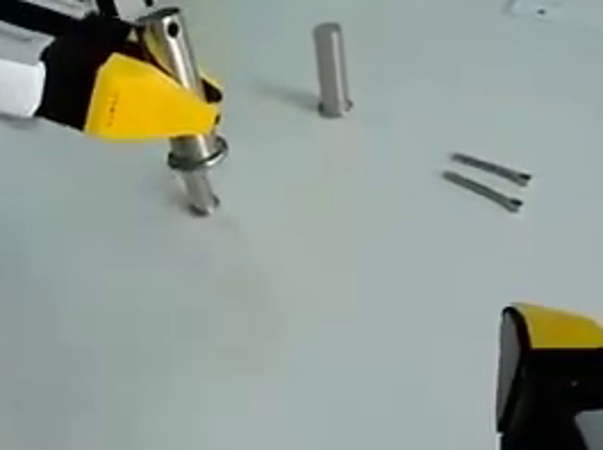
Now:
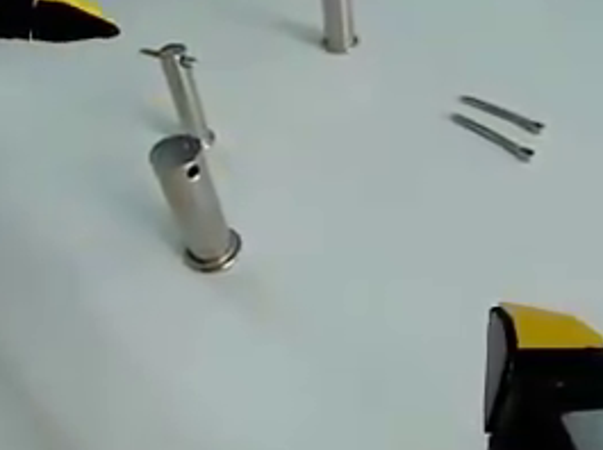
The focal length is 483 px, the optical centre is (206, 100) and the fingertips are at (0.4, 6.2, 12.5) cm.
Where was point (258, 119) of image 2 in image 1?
[259, 186]
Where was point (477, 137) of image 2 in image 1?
[468, 192]
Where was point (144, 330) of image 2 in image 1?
[152, 381]
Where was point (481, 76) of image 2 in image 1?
[471, 133]
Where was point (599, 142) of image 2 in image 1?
[585, 186]
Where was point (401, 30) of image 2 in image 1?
[394, 92]
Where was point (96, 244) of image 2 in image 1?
[104, 303]
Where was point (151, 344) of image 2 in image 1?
[159, 393]
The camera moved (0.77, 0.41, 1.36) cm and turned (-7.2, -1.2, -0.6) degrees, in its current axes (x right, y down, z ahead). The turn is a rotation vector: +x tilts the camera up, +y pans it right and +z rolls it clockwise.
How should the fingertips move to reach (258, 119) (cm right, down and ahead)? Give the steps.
Match in image 1: (259, 186)
Lens distortion: small
Corrected for the turn = (259, 186) rotated by (7.2, 1.2, 0.6) degrees = (268, 125)
Shift in x = 268 - 258 = 10 px
Pixels from centre = 268 - 206 = 62 px
Depth = (focal length · move right - pixels from centre · move ahead) / shift = (483 · 0.77 - 62 · 1.36) / 10 = (371.91 - 84.32) / 10 = 287.59 / 10 = 28.8 cm
Right of the camera = (x - centre x) · depth / focal length = (258 - 206) · 28.8 / 483 = 3.1 cm
Down from the camera = (y - centre y) · depth / focal length = (119 - 100) · 28.8 / 483 = 1.1 cm
From the fingertips = (right, down, depth) - fingertips = (3.1, 1.1, 28.8) - (0.4, 6.2, 12.5) = (2.7, -5.1, 16.3) cm
Between the fingers? no
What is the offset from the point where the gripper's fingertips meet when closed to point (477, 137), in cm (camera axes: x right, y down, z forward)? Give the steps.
Match in image 1: (468, 192)
Lens distortion: too large to triangulate
Depth ≈ 22.5 cm
Right of the camera ≈ 14.2 cm
Down from the camera ≈ 1.9 cm
From the fingertips = (right, down, depth) - fingertips = (14.2, 1.9, 22.5) - (0.4, 6.2, 12.5) = (13.8, -4.3, 10.0) cm
Between the fingers? no
